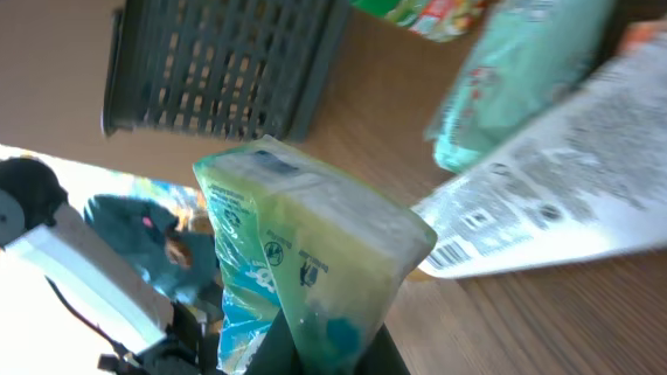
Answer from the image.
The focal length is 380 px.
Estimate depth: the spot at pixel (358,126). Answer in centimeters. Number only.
43.2
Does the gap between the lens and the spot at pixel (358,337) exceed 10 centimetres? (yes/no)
no
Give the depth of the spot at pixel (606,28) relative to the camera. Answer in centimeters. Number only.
18.7
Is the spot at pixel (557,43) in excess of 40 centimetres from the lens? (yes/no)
no
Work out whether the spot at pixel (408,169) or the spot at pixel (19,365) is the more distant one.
spot at pixel (19,365)
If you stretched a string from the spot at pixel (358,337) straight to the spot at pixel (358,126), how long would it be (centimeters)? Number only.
37.8
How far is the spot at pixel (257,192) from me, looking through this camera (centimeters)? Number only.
7.8
